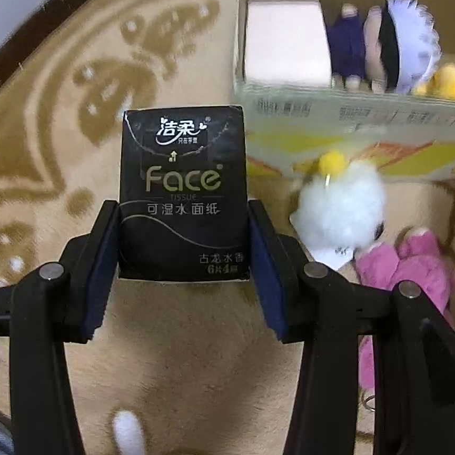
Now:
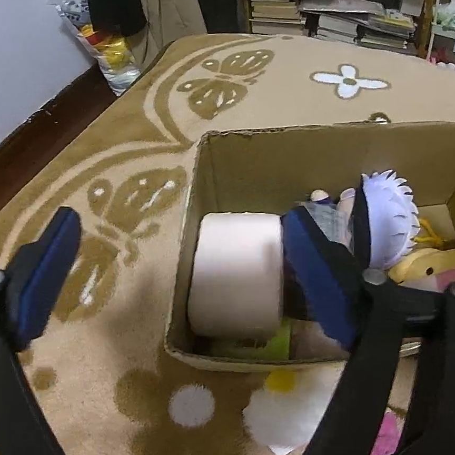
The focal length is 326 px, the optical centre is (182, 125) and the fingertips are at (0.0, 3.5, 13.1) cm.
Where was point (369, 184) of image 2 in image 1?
[394, 5]
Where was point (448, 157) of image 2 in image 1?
out of view
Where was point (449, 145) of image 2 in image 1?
out of view
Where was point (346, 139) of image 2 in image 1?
out of view
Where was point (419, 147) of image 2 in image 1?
out of view
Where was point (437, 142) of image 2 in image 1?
out of view
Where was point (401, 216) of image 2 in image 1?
[425, 37]
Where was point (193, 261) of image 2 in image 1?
[245, 30]
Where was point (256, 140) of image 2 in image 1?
out of view
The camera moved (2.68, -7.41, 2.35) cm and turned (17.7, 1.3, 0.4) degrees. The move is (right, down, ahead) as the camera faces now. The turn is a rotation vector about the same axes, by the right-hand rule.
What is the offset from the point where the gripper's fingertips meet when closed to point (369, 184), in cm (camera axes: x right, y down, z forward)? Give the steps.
Match in image 1: (394, 5)
Lens distortion: too large to triangulate
Depth ≈ 21.9 cm
Right of the camera ≈ 14.5 cm
Down from the camera ≈ 4.6 cm
From the fingertips = (right, down, depth) - fingertips = (14.5, 4.6, 21.9) - (0.0, 3.5, 13.1) = (14.5, 1.1, 8.8) cm
Would the fingertips close on that exact spot? no
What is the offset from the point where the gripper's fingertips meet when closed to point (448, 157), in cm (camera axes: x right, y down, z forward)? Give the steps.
Match in image 1: out of view, so can't triangulate
Depth ≈ 19.9 cm
Right of the camera ≈ 21.7 cm
Down from the camera ≈ 2.6 cm
From the fingertips = (right, down, depth) - fingertips = (21.7, 2.6, 19.9) - (0.0, 3.5, 13.1) = (21.7, -0.9, 6.8) cm
Would the fingertips close on that exact spot? no
